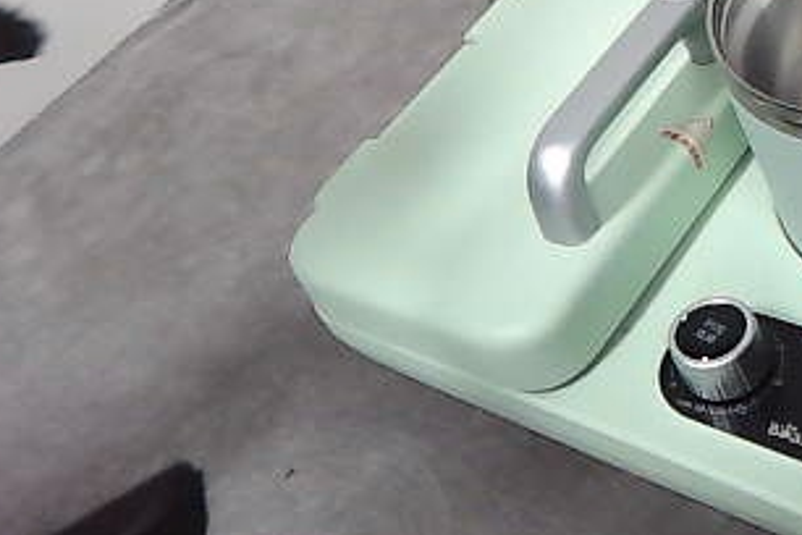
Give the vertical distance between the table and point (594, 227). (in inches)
3.6 inches.
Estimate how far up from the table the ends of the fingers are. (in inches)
11.4 inches.
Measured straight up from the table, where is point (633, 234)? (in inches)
3.2 inches.
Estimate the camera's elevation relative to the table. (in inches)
15.4 inches.
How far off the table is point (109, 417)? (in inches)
0.0 inches.
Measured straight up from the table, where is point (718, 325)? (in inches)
2.9 inches.
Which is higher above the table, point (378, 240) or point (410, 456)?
Point (378, 240).
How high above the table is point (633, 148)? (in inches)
3.8 inches.
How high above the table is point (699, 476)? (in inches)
1.9 inches.
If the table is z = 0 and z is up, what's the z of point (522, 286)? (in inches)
3.4 inches.
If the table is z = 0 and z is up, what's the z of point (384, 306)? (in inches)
3.2 inches.
